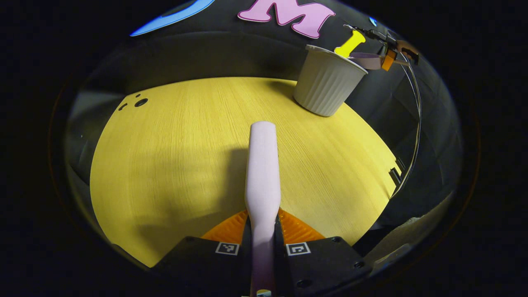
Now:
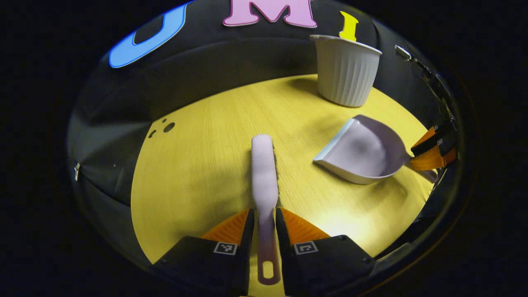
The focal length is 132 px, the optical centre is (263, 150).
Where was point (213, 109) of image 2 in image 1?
[190, 93]
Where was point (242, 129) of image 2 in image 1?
[216, 117]
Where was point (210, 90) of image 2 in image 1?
[192, 75]
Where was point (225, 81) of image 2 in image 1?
[209, 69]
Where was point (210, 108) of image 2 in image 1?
[187, 91]
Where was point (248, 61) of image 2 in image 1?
[238, 55]
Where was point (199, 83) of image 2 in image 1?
[184, 65]
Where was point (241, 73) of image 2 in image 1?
[226, 64]
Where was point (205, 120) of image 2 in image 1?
[179, 102]
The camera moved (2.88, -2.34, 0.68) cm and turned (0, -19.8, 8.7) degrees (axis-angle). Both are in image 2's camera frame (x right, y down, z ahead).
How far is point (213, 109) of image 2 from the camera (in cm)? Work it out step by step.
In image 1: (190, 93)
Lens distortion: too large to triangulate
Depth ≈ 36.6 cm
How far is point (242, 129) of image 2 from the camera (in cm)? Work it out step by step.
In image 1: (216, 117)
Lens distortion: too large to triangulate
Depth ≈ 29.6 cm
